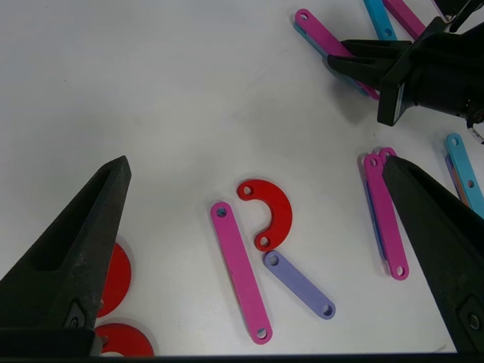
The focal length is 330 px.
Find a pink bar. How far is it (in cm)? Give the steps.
Position in the image: (229, 236)
Edges: (218, 202), (264, 343)
Size in pixels = √((264 − 218)² + (343 − 202)²) = 148 px
Real size ≈ 13.2 cm
Distance = focal length × real size / size in pixels = 330 × 13.2 / 148 = 29.4 cm
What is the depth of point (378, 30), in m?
0.375
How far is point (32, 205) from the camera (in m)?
0.275
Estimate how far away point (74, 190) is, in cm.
28.4
